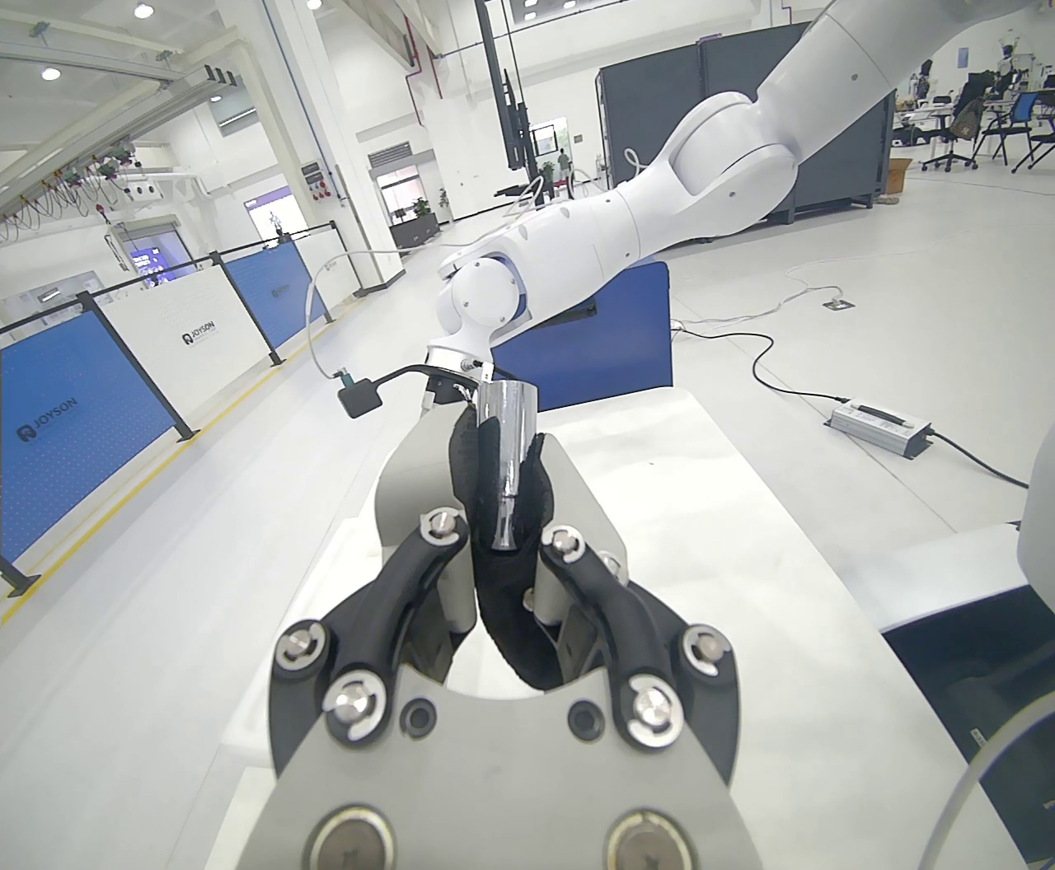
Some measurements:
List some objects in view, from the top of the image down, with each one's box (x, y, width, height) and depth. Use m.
dark gray cabinet: [597, 24, 297, 198]; 2.896 m
cardboard box: [884, 158, 28, 36]; 3.185 m
dark gray cabinet: [391, 213, 49, 36]; 7.067 m
white barrier panel: [294, 230, 68, 81]; 5.560 m
blue barrier panel: [226, 243, 97, 105]; 4.284 m
blue panel: [493, 261, 180, 149]; 0.762 m
white barrier panel: [103, 267, 165, 147]; 3.212 m
silver power adapter: [826, 399, 105, 60]; 1.191 m

